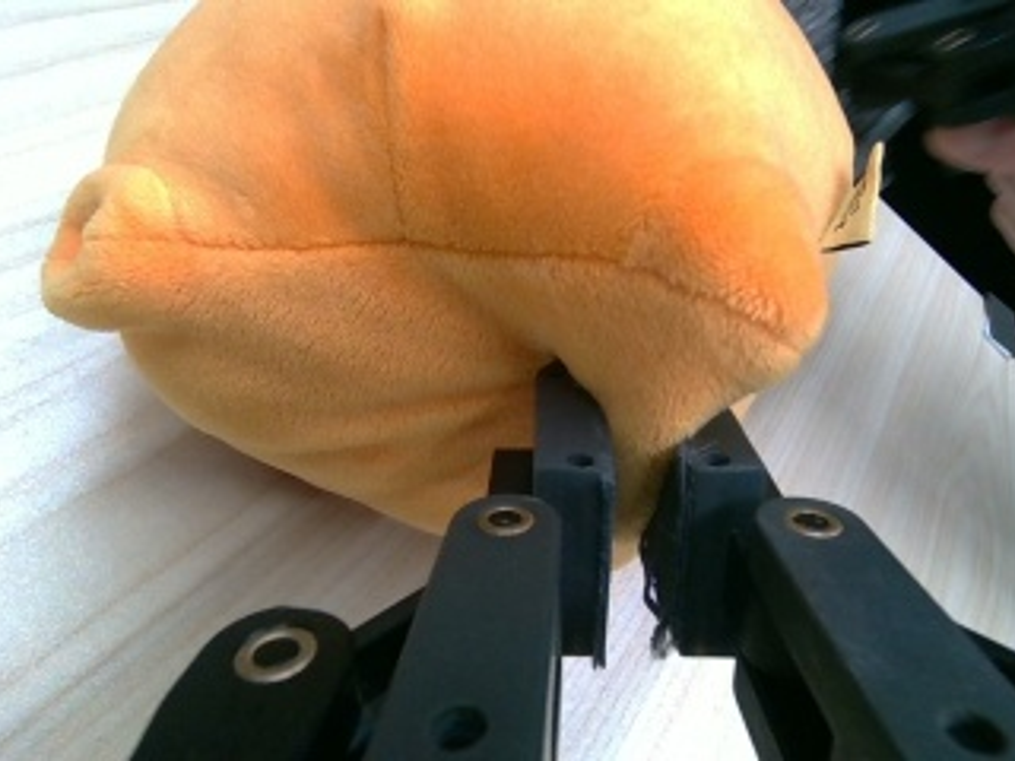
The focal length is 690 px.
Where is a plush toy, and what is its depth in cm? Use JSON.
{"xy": [426, 198], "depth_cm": 9.9}
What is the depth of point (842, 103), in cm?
16.7
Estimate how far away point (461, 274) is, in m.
0.09
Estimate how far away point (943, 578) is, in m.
0.24
